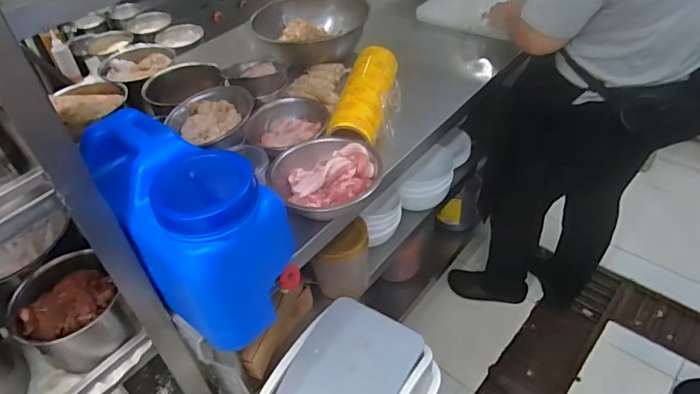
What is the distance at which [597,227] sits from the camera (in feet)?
4.894

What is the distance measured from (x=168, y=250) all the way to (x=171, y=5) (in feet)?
5.745

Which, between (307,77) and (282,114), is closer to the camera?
(282,114)

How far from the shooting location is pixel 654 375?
1.511m

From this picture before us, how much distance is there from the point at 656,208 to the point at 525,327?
0.836m

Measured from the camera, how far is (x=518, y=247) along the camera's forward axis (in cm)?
161.6

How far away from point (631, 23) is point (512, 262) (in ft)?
3.059

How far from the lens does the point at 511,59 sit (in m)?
1.233

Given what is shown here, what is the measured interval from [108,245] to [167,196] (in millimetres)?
112

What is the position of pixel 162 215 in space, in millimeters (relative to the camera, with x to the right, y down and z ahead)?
(-214, 21, 547)

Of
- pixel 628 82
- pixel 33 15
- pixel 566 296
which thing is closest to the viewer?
pixel 33 15

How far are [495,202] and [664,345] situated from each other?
737 mm

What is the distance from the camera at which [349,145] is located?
883mm

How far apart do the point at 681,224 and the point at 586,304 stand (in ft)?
2.044

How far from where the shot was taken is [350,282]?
1112 mm

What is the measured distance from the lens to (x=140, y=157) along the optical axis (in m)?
0.584

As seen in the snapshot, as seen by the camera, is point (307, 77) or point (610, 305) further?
point (610, 305)

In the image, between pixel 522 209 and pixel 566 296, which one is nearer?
pixel 522 209

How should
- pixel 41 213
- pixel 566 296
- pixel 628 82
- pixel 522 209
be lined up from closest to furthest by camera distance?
pixel 41 213, pixel 628 82, pixel 522 209, pixel 566 296

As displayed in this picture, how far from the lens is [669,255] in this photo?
76.54 inches

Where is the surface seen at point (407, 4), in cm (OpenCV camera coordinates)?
(19.1, -65.1, 163.6)

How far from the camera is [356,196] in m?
0.832

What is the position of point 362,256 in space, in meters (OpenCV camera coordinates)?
(0.027, 0.134, 1.088)
